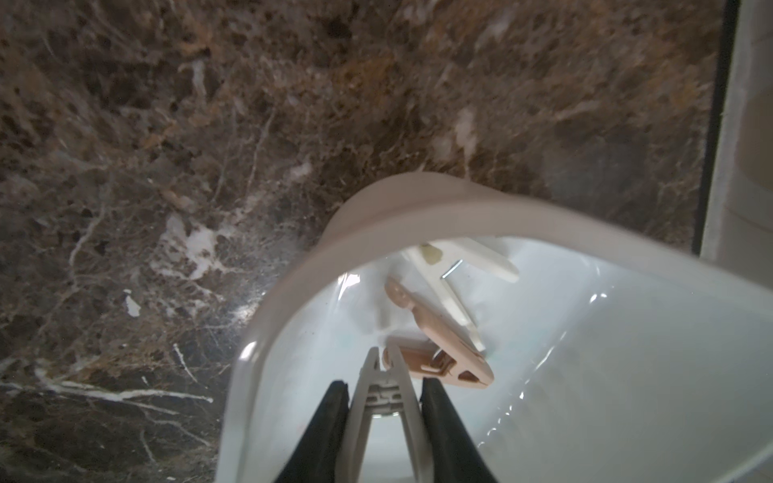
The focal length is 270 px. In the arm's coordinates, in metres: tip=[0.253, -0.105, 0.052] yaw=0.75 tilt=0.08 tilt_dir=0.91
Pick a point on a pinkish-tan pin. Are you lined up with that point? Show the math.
Pinkish-tan pin: pixel (439, 335)
Spot straight below the gripper: (381, 313)
Offset right in the picture ≈ 0.026 m
Offset up in the picture ≈ -0.005 m
Picture right, in the arm's axes = (cos(yaw), sin(yaw)) = (cos(0.75), sin(0.75)) = (0.732, 0.682)
Picture up, in the arm's axes = (-sin(yaw), cos(yaw)) = (-0.682, 0.732)
Move = offset right * picture right + offset up * picture up = 0.026 * (0.732, 0.682) + (-0.005) * (-0.682, 0.732) = (0.022, 0.014) m
Goal = tip + move = (0.253, -0.105) + (0.022, 0.014) = (0.275, -0.091) m
Distance to move = sqrt(0.022^2 + 0.014^2) = 0.026 m
Lined up (within 0.02 m)? 0.026 >= 0.02, so no
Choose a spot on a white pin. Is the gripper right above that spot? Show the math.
White pin: pixel (481, 260)
Spot straight below the gripper: (381, 313)
Offset right in the picture ≈ 0.038 m
Offset up in the picture ≈ 0.034 m
Picture right, in the arm's axes = (cos(yaw), sin(yaw)) = (cos(0.75), sin(0.75)) = (0.732, 0.682)
Picture up, in the arm's axes = (-sin(yaw), cos(yaw)) = (-0.682, 0.732)
Move = offset right * picture right + offset up * picture up = 0.038 * (0.732, 0.682) + 0.034 * (-0.682, 0.732) = (0.005, 0.051) m
Goal = tip + move = (0.253, -0.105) + (0.005, 0.051) = (0.258, -0.054) m
Distance to move = sqrt(0.005^2 + 0.051^2) = 0.051 m
Lined up (within 0.02 m)? 0.051 >= 0.02, so no
